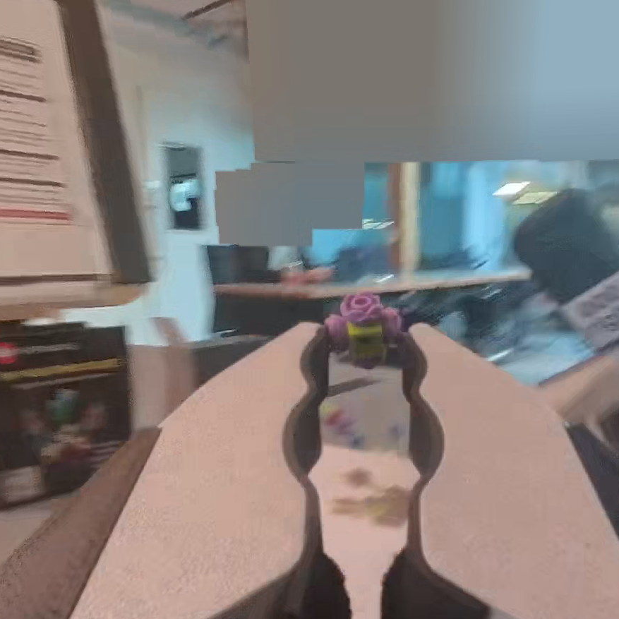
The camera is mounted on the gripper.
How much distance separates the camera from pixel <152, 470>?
Maybe 8.6 centimeters.
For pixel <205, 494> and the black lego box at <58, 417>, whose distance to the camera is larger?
The more distant is the black lego box at <58, 417>.
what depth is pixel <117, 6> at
That's 521.0 centimeters.
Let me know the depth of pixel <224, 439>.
The camera is 9.2 centimeters from pixel <224, 439>.
